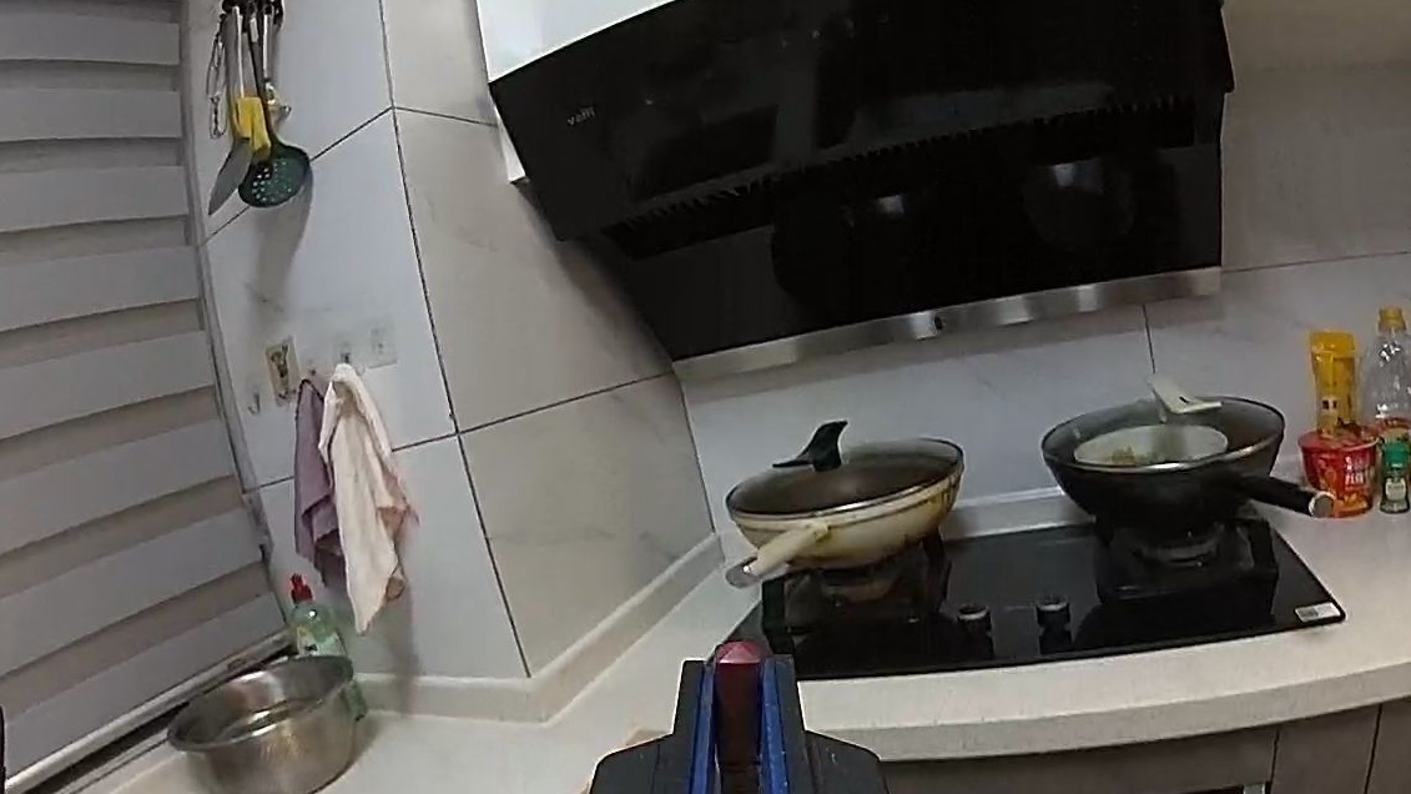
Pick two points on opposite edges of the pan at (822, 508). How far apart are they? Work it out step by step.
Physical size: about 29.5 cm
Edges: (730, 512), (961, 475)
Apparent size = sqrt((961 - 730)^2 + (512 - 475)^2) = 234 px
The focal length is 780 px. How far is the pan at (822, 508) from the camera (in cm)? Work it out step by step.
Distance = focal length * physical size / apparent size = 780 * 29.5 / 234 = 98.3 cm
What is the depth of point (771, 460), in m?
1.336
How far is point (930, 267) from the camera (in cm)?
105.2
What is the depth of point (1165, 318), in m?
1.042
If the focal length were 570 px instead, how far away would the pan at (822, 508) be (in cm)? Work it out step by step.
Distance = focal length * physical size / apparent size = 570 * 29.5 / 234 = 71.9 cm
